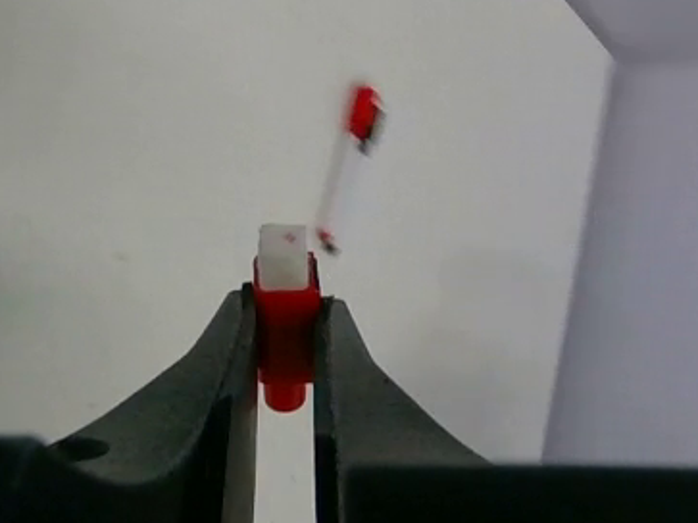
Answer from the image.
nearer to lens (the point at (439, 93) / the point at (112, 498)): point at (112, 498)
the point at (418, 189) distance from viewpoint (centimeters): 58.9
true distance the point at (429, 47) to the point at (418, 189) (centimeters): 11.0
the point at (429, 47) depth from viewpoint (centimeters): 57.4
